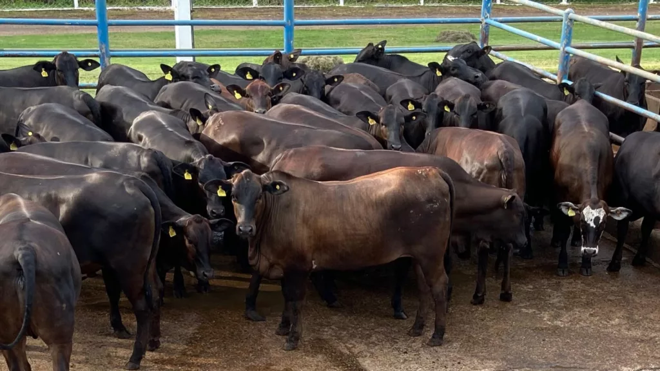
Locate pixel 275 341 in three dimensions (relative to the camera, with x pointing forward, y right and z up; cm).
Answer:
(648, -42, -119)

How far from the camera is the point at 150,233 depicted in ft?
19.7

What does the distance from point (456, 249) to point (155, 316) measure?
2.66m

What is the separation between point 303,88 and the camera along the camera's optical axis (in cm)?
1066

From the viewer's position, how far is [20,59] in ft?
62.2

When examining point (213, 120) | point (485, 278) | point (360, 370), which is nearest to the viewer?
point (360, 370)

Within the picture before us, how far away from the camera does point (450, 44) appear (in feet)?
73.5

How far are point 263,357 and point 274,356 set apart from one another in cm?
9

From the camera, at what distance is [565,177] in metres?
8.31

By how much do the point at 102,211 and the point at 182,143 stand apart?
2236 millimetres

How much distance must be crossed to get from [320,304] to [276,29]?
1945 centimetres

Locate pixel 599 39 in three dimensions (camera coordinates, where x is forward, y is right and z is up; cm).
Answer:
(2405, 763, 413)

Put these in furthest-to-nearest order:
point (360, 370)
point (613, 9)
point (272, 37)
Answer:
point (613, 9) → point (272, 37) → point (360, 370)

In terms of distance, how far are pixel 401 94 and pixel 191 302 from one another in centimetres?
439

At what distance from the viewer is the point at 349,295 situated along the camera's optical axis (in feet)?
24.4

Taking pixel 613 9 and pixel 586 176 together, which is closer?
pixel 586 176

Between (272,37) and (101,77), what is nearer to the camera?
(101,77)

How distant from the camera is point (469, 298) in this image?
292 inches

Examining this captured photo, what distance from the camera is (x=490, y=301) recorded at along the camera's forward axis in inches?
290

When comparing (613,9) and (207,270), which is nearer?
(207,270)

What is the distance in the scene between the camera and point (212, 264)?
805 centimetres

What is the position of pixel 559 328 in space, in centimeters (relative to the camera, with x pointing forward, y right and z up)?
(679, 183, -115)

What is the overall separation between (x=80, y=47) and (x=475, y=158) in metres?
14.5
